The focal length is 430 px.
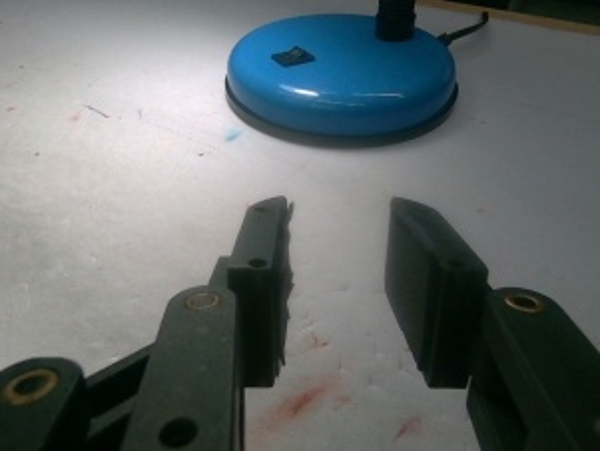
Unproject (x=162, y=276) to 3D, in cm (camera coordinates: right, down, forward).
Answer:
(-5.1, 1.9, 16.3)

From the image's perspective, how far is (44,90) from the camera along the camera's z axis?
27.4 cm

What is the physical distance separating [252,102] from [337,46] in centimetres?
6.7

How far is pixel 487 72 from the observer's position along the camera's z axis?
11.59 inches

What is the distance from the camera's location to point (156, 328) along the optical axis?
146 mm

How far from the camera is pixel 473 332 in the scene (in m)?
0.07

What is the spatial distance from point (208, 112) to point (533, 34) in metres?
0.28

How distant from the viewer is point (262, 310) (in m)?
0.07

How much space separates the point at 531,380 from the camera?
0.177 ft

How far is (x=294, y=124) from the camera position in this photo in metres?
0.23

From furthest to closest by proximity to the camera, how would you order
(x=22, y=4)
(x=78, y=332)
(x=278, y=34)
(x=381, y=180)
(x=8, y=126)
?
1. (x=22, y=4)
2. (x=278, y=34)
3. (x=8, y=126)
4. (x=381, y=180)
5. (x=78, y=332)

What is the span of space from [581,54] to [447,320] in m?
0.34

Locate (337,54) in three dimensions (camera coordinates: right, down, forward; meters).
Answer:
(0.022, -0.100, 0.252)

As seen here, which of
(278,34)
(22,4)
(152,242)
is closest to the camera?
(152,242)

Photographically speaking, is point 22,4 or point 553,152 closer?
point 553,152

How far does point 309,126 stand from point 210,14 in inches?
8.93

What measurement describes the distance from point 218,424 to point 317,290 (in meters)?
0.11

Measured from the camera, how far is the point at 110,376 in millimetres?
62

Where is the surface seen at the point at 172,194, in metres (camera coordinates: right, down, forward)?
(-0.058, -0.014, 0.198)

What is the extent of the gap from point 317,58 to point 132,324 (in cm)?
17.6

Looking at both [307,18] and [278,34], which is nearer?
[278,34]

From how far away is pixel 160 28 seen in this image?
0.36 metres

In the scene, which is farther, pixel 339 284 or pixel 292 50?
pixel 292 50
